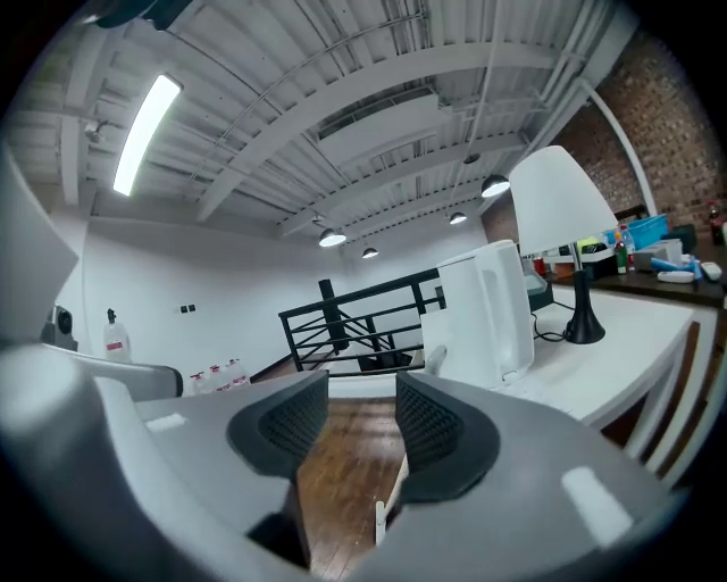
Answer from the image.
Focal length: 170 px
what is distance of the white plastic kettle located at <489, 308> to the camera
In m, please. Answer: 0.207
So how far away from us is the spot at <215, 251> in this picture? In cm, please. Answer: 222.7
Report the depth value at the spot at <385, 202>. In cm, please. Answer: 410.1
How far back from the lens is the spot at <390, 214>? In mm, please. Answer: 4500
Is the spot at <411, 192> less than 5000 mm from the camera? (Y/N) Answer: Y
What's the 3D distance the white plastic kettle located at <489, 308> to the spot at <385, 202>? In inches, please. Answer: 176.4
